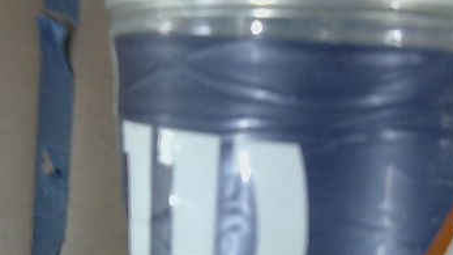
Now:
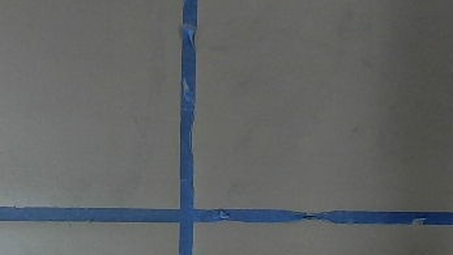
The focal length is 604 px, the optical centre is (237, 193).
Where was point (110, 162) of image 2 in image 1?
out of view
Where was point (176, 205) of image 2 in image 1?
out of view
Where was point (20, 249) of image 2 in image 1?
out of view
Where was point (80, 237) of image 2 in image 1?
out of view
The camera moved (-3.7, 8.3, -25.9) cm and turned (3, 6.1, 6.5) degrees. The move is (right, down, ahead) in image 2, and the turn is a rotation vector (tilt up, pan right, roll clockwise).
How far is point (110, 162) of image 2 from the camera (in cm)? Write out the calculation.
Same point in image 1: out of view, so can't triangulate
Depth by eye ≈ 43.1 cm
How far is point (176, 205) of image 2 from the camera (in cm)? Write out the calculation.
Same point in image 1: out of view, so can't triangulate
Depth by eye ≈ 44.1 cm
